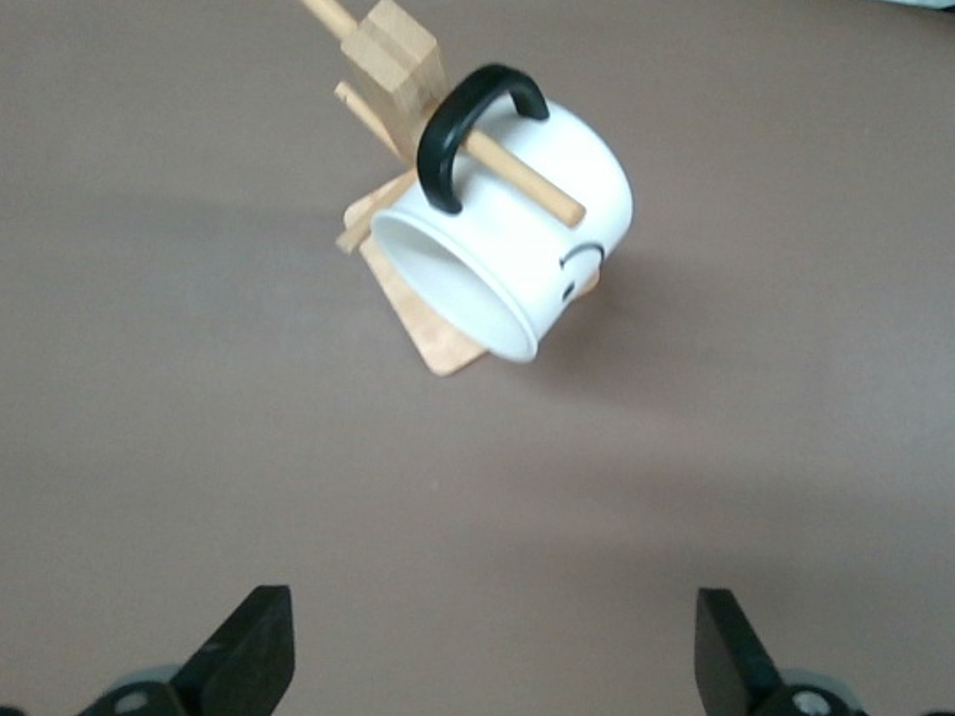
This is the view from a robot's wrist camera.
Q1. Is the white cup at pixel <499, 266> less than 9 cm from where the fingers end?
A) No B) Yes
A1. A) No

